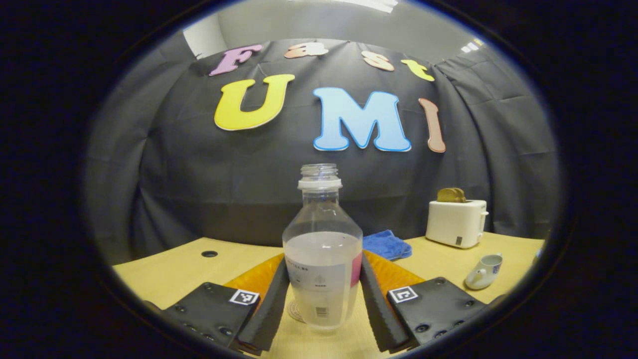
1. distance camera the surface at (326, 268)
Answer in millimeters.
It's 89 millimeters away.
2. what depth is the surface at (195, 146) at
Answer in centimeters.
Depth: 51.5 centimeters.
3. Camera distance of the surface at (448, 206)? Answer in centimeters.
Somewhere near 41.0 centimeters.
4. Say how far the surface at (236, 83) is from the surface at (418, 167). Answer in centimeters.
95.2 centimeters or so.
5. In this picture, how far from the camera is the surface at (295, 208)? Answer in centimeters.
I'd estimate 52.9 centimeters.
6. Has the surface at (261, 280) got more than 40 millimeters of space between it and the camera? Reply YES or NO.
YES
